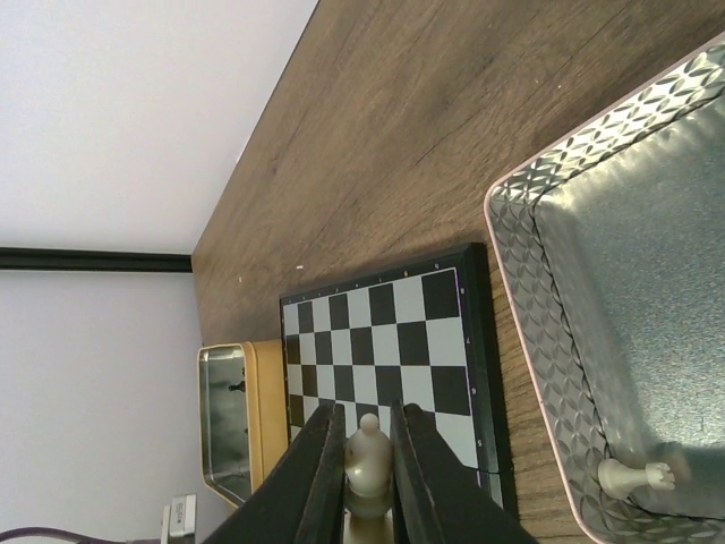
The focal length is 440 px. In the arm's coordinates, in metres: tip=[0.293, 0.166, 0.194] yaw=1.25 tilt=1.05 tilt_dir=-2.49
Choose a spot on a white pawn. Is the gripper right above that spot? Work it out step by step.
White pawn: at (368, 450)
Where the gripper would land: (692, 367)
Offset right in the image: about 0.010 m, after correcting for the viewing angle (in raw pixels, the point is left of the landing spot)
Offset up in the image: about 0.000 m
Image right, in the arm's axes = (cos(yaw), sin(yaw)) = (cos(1.25), sin(1.25)) = (0.315, 0.949)
Image up, in the arm's axes = (-sin(yaw), cos(yaw)) = (-0.949, 0.315)
Move = offset right * image right + offset up * image up = 0.010 * (0.315, 0.949) + 0.000 * (-0.949, 0.315) = (0.003, 0.009) m
Goal = tip + move = (0.293, 0.166) + (0.003, 0.009) = (0.296, 0.175) m
Distance to move = sqrt(0.003^2 + 0.009^2) = 0.009 m
Lined up (within 0.02 m)? 0.009 < 0.02, so yes
